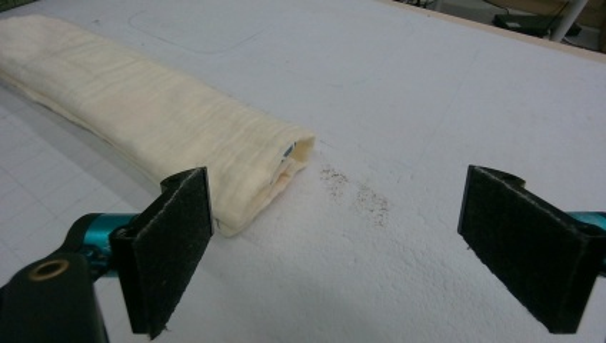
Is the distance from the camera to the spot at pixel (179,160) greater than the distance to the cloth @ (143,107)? No.
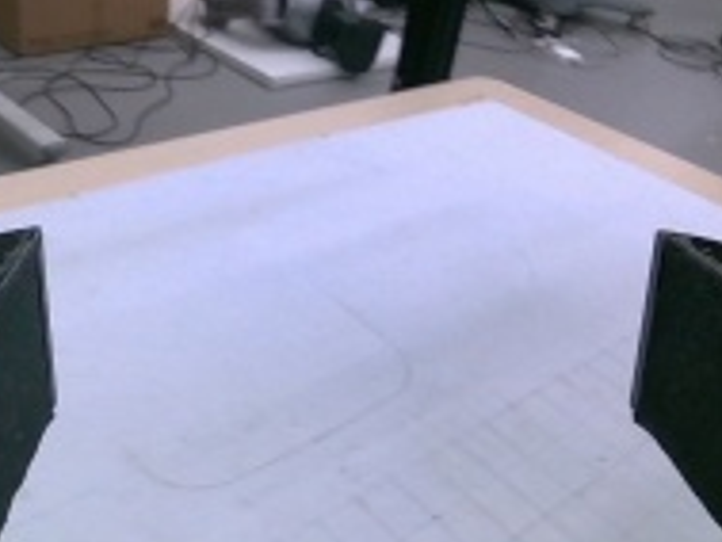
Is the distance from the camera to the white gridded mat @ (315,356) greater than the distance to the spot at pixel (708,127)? No.
